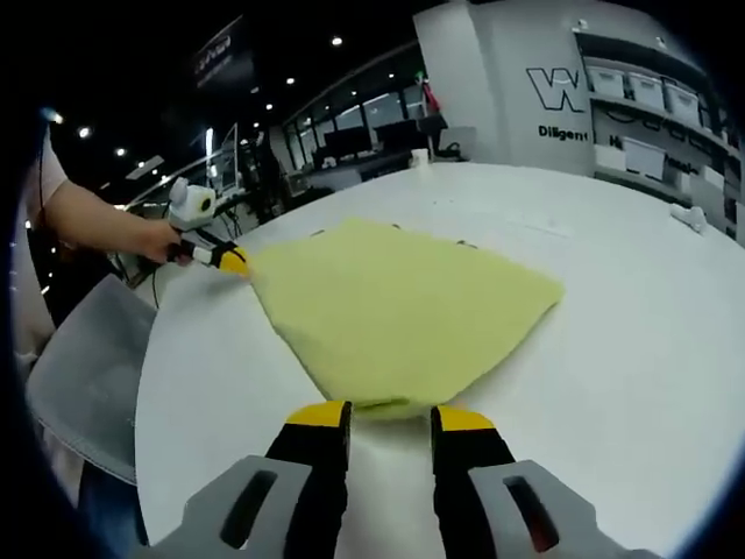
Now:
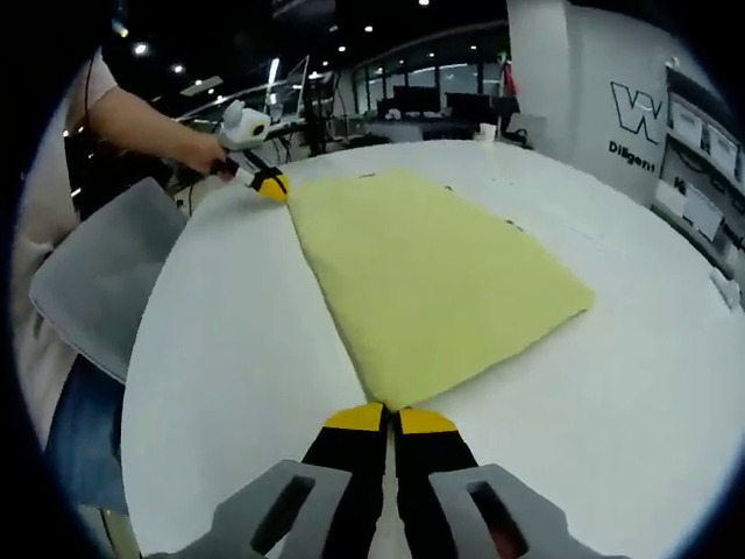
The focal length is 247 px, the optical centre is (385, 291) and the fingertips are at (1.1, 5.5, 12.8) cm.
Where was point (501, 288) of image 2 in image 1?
[463, 312]
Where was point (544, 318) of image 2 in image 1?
[514, 326]
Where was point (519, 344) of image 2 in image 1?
[497, 355]
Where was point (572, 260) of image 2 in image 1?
[530, 258]
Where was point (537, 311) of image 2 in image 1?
[505, 322]
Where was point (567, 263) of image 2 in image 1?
[526, 263]
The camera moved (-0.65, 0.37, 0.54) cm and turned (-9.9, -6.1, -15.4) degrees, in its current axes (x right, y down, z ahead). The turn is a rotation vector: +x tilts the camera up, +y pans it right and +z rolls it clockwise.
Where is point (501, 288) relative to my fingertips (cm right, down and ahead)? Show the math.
Same point in image 1: (463, 312)
Lens distortion: small
With the camera's turn undone = (463, 312) rotated by (9.9, 6.1, 15.4) degrees = (489, 294)
Shift in x = 489 - 501 = -12 px
Pixels from centre = 489 - 385 = 104 px
Depth = (focal length × move right - pixels from centre × move ahead) / shift = (247 × (-0.65) - 104 × 0.54) / (-12) = (-160.55 - 56.16) / (-12) = -216.71 / (-12) = 18.1 cm
Right of the camera ≈ 9.1 cm
Down from the camera ≈ -0.3 cm
From the fingertips = (right, down, depth) - fingertips = (9.1, -0.3, 18.1) - (1.1, 5.5, 12.8) = (8.0, -5.8, 5.3) cm
Between the fingers? no
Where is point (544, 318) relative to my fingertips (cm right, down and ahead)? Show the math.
Same point in image 1: (514, 326)
Lens distortion: too large to triangulate
Depth ≈ 14.9 cm
Right of the camera ≈ 11.3 cm
Down from the camera ≈ 1.9 cm
From the fingertips = (right, down, depth) - fingertips = (11.3, 1.9, 14.9) - (1.1, 5.5, 12.8) = (10.2, -3.6, 2.1) cm
Between the fingers? no
